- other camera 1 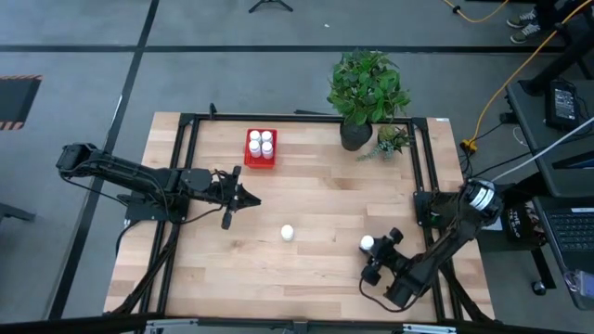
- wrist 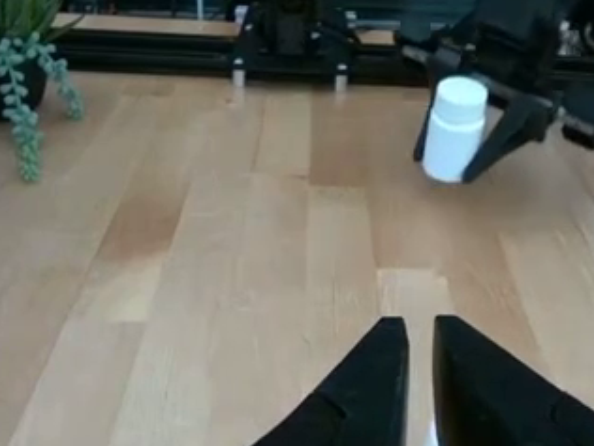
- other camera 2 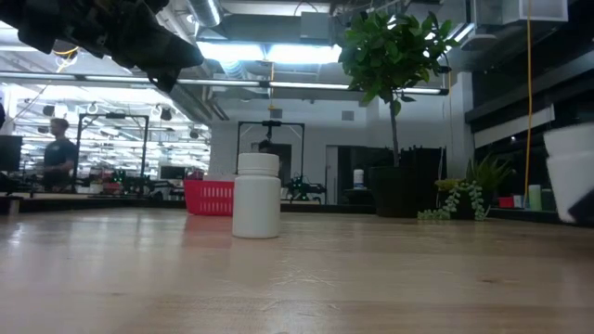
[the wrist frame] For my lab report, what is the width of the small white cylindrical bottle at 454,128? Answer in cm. 4.0 cm
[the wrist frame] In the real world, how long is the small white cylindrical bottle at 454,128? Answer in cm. 7.5 cm
